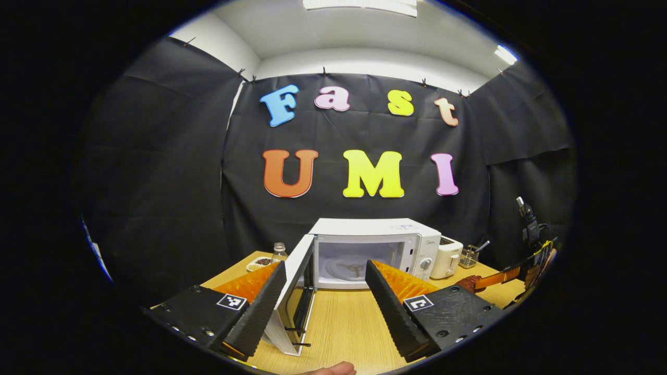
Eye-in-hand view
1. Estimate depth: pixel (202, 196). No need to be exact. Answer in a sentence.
That's 64 cm.
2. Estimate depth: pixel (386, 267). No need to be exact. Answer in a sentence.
That's 12 cm.
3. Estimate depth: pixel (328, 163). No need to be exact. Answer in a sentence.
That's 88 cm.
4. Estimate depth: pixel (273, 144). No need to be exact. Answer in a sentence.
That's 86 cm.
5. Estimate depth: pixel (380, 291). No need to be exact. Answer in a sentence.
That's 10 cm.
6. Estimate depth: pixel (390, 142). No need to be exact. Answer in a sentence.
That's 89 cm.
